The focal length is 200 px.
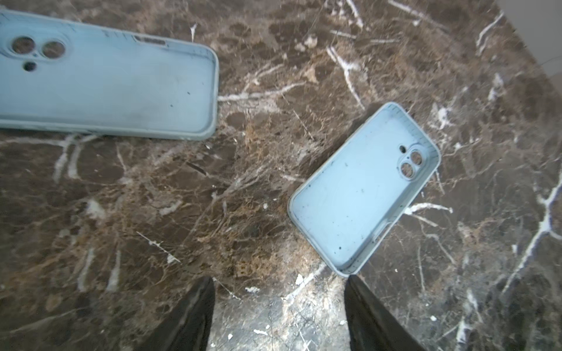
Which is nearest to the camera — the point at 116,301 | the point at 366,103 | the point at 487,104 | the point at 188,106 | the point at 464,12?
the point at 116,301

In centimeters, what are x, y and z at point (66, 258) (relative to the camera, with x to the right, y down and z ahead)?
(-13.3, 4.9, 12.3)

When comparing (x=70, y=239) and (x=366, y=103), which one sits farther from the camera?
(x=366, y=103)

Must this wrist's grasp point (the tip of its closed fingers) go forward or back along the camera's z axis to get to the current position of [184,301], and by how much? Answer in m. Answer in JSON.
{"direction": "back", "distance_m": 0.018}

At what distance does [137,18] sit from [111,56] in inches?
1.59

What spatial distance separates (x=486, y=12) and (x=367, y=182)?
311 mm

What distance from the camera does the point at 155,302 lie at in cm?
12.8

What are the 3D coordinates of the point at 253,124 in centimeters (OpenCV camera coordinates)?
(-2.2, -4.0, 16.6)

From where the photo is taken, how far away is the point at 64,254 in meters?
0.123

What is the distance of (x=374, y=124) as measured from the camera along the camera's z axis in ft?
0.626

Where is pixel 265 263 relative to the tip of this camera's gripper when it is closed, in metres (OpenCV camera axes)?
(-0.009, 0.011, 0.053)

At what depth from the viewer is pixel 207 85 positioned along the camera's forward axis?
16.2cm

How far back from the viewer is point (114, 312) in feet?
0.404

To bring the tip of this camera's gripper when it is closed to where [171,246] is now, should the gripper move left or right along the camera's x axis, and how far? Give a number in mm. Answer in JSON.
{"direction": "left", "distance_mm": 73}

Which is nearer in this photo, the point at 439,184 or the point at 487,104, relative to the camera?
the point at 439,184

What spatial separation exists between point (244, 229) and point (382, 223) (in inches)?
4.66

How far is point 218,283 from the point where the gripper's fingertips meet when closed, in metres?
0.064

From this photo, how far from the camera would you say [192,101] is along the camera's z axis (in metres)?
0.157

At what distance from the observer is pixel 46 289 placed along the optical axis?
11.8 centimetres

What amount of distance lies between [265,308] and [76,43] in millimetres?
228

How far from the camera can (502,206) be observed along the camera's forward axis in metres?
0.209

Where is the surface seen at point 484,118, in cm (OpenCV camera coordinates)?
(24.0, -6.2, 22.9)

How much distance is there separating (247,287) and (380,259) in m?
0.113

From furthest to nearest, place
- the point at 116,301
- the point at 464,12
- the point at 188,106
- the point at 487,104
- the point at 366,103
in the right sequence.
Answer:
1. the point at 464,12
2. the point at 487,104
3. the point at 366,103
4. the point at 188,106
5. the point at 116,301

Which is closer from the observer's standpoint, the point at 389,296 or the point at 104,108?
the point at 104,108

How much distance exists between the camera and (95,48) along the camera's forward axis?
0.483ft

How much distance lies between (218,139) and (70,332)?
0.143 meters
